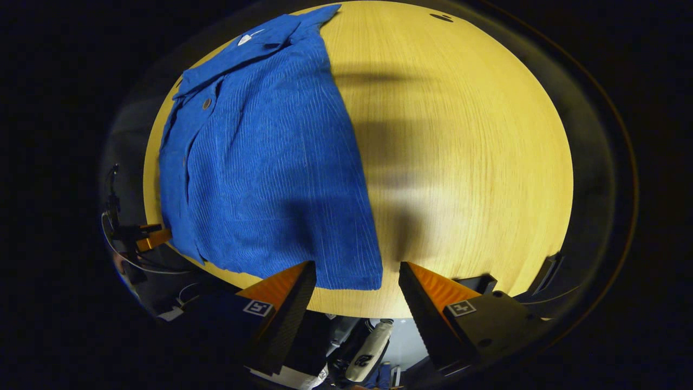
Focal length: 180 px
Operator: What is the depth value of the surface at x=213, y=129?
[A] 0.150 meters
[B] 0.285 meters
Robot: [A] 0.150 meters
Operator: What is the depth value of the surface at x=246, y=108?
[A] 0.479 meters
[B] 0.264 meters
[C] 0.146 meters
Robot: [C] 0.146 meters
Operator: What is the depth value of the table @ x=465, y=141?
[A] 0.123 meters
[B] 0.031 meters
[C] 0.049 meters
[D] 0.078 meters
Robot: [A] 0.123 meters
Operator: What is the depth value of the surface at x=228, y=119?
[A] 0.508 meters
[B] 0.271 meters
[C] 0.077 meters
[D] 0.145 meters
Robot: [D] 0.145 meters
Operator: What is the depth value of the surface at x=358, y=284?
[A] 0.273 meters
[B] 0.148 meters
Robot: [B] 0.148 meters
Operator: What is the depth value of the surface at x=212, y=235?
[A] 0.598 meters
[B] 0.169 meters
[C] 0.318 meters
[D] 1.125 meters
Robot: [B] 0.169 meters
